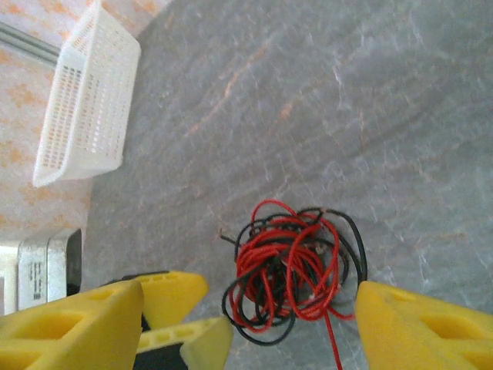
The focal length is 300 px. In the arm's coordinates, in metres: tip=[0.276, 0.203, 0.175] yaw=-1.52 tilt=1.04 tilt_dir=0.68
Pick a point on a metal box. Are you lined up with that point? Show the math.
Metal box: pixel (47, 266)
Going straight down, the gripper lands at: (418, 286)
Offset right in the image ≈ -0.132 m
Offset up in the image ≈ 0.013 m
Image right, in the arm's axes = (cos(yaw), sin(yaw)) = (cos(-1.52), sin(-1.52)) = (0.051, -0.999)
Image up, in the arm's axes = (-sin(yaw), cos(yaw)) = (0.999, 0.051)
Move = offset right × image right + offset up × image up = -0.132 × (0.051, -0.999) + 0.013 × (0.999, 0.051) = (0.006, 0.133) m
New position = tip + move = (0.276, 0.203) + (0.006, 0.133) = (0.282, 0.336) m
Length of the move = √(0.006² + 0.133²) = 0.133 m
Lined up (within 0.02 m)? 0.133 ≥ 0.02, so no
